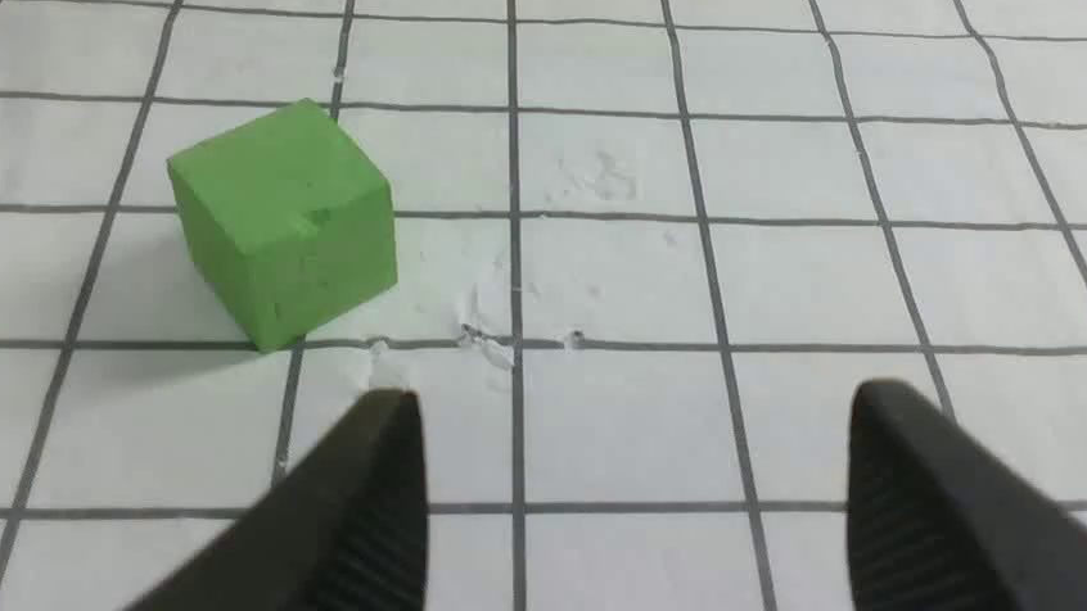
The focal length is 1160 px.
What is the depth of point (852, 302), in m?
0.281
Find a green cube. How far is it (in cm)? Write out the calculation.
Position in the image: (282, 189)
Endpoints: (238, 128), (341, 313)
Size in pixels = sqrt((341 - 238)^2 + (313 - 128)^2) = 212 px
Actual size: about 4.7 cm
Depth = focal length * actual size / size in pixels = 1160 * 4.7 / 212 = 25.7 cm
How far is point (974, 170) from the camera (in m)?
0.317
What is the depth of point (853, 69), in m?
0.344
